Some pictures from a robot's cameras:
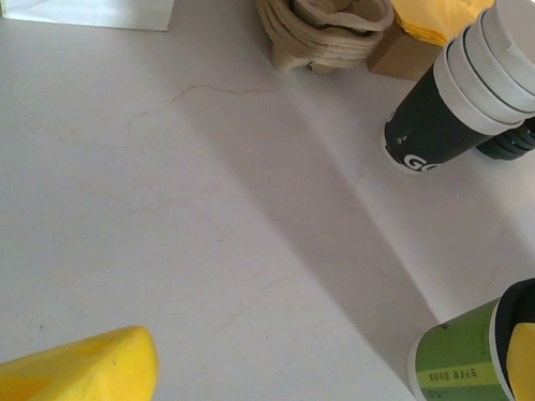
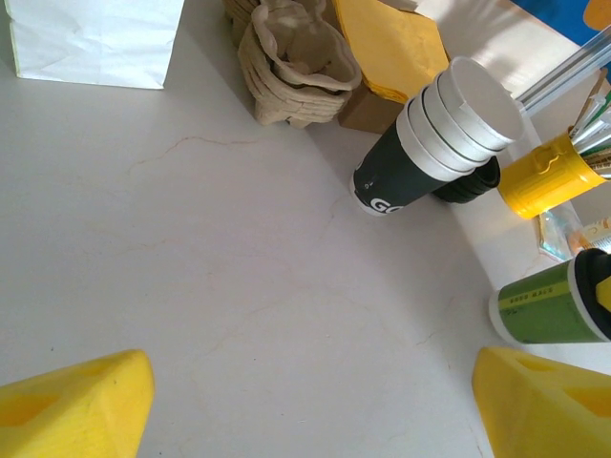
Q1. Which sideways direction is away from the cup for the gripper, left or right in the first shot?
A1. left

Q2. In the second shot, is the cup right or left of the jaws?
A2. right

